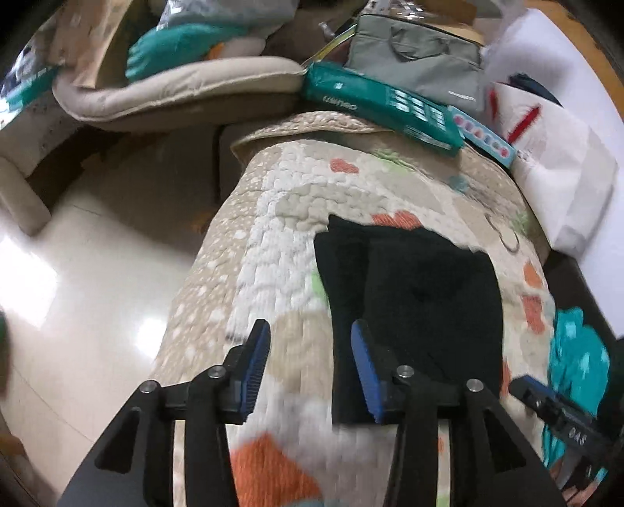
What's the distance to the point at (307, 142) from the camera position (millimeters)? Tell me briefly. The point at (307, 142) is at a depth of 355 millimeters.
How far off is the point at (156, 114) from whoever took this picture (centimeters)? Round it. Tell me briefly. Looking through the camera, the point at (156, 114) is about 29 centimeters away.
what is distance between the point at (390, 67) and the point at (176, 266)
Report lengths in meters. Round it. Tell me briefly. Measured in 3D, the distance from the point at (390, 67) to the point at (176, 266) is 0.78 meters.
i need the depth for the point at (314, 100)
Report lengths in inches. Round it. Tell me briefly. The depth of the point at (314, 100) is 14 inches.
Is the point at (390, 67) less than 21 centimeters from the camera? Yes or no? No
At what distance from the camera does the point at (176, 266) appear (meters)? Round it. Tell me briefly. The point at (176, 266) has a depth from the camera of 0.55 meters.
